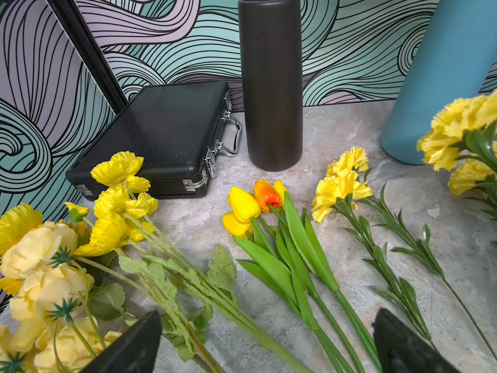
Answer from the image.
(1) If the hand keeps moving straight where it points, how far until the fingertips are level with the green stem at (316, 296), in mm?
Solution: Looks like 100 millimeters.
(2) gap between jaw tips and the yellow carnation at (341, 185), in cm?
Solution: About 21.5 centimeters from the yellow carnation at (341, 185).
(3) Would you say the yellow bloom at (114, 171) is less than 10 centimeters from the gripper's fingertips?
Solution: no
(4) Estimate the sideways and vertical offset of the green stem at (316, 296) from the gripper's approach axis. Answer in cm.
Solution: It's 5.4 centimeters right and 11.1 centimeters down in the gripper's frame.
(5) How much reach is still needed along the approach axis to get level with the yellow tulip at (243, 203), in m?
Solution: Around 0.164 meters to go.
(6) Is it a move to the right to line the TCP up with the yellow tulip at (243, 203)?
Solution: no
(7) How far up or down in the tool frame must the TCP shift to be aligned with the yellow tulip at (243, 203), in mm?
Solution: Go 37 millimeters down.
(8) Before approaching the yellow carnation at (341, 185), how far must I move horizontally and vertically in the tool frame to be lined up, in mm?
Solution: Move 97 millimeters right and 26 millimeters down.
